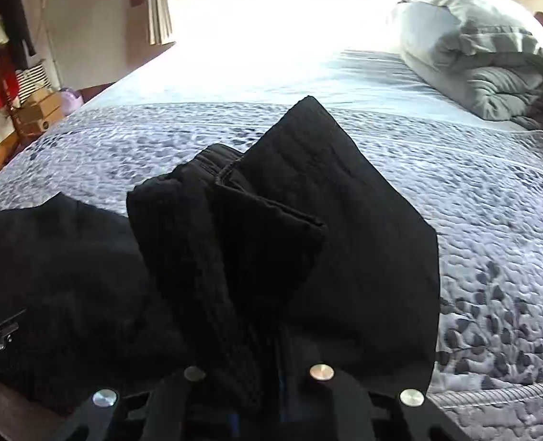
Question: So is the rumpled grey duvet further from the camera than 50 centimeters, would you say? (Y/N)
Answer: Y

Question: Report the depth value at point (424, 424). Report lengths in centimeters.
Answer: 5.3 centimeters

